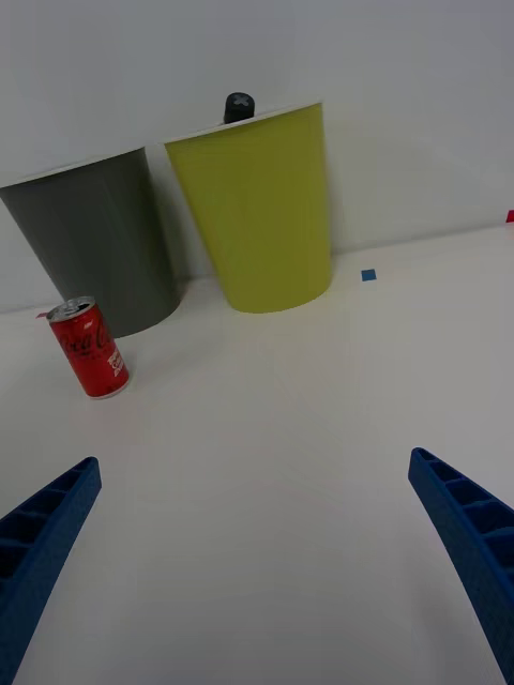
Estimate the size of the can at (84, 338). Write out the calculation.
Physical size ≈ 11.1 cm
Opposite edges: (63, 304), (117, 391)
Apparent size = √((117 − 63)² + (391 − 304)²) = 102 px
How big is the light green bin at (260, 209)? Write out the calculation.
Physical size ≈ 23.0 cm
Opposite edges: (242, 120), (284, 310)
Apparent size = √((284 − 242)² + (310 − 120)²) = 195 px
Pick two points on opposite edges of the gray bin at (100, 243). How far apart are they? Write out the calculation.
Physical size ≈ 22.7 cm
Opposite edges: (70, 169), (122, 336)
Apparent size = √((122 − 70)² + (336 − 169)²) = 175 px
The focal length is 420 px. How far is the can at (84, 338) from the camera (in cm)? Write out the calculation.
Distance = focal length × physical size ÷ apparent size = 420 × 11.1 ÷ 102 = 45.7 cm
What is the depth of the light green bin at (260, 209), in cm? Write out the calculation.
Distance = focal length × physical size ÷ apparent size = 420 × 23.0 ÷ 195 = 49.5 cm
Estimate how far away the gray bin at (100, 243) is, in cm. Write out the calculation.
Distance = focal length × physical size ÷ apparent size = 420 × 22.7 ÷ 175 = 54.5 cm
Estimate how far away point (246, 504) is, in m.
0.305
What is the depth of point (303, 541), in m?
0.271
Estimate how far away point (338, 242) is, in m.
0.680
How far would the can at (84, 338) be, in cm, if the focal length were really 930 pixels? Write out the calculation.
Distance = focal length × physical size ÷ apparent size = 930 × 11.1 ÷ 102 = 101.2 cm
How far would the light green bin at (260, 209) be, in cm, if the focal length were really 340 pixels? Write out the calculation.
Distance = focal length × physical size ÷ apparent size = 340 × 23.0 ÷ 195 = 40.1 cm
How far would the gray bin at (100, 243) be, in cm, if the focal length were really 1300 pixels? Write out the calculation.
Distance = focal length × physical size ÷ apparent size = 1300 × 22.7 ÷ 175 = 168.6 cm
